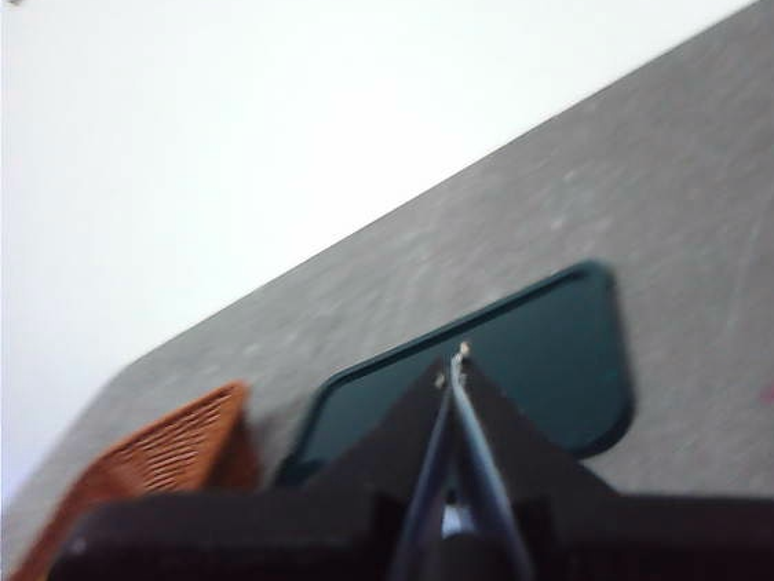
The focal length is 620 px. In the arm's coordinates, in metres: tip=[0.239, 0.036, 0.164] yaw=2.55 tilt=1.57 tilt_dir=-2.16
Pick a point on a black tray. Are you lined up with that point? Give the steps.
Black tray: pixel (551, 351)
Spot straight below the gripper: below the picture
Offset right in the picture ≈ -0.014 m
Offset up in the picture ≈ 0.228 m
Picture right, in the arm's axes = (cos(yaw), sin(yaw)) = (cos(2.55), sin(2.55)) = (-0.830, 0.558)
Picture up, in the arm's axes = (-sin(yaw), cos(yaw)) = (-0.558, -0.830)
Move = offset right × picture right + offset up × picture up = -0.014 × (-0.830, 0.558) + 0.228 × (-0.558, -0.830) = (-0.116, -0.197) m
Goal = tip + move = (0.239, 0.036) + (-0.116, -0.197) = (0.123, -0.161) m
Distance to move = √((-0.116)² + (-0.197)²) = 0.229 m
Lined up (within 0.02 m)? 0.229 ≥ 0.02, so no
